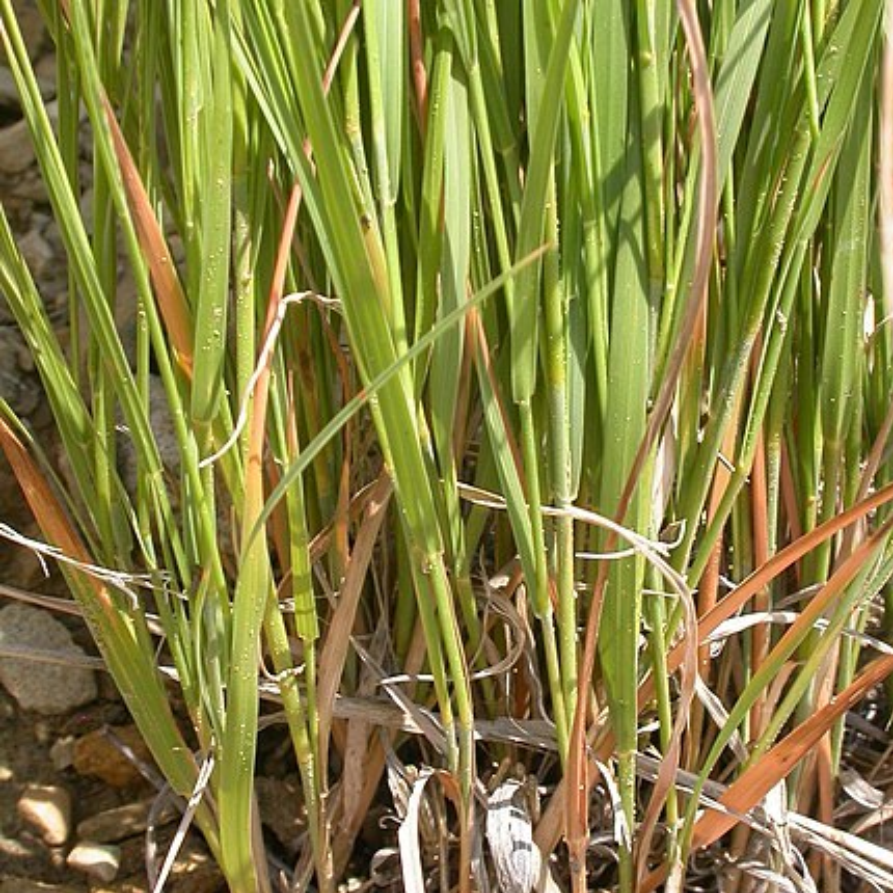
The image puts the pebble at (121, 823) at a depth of 85.0 centimetres.
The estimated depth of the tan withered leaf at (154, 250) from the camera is 66.8 centimetres.
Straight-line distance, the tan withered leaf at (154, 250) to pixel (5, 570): 28.7 centimetres.
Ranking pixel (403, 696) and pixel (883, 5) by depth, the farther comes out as pixel (403, 696).
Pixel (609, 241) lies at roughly 66.0 centimetres from the camera.
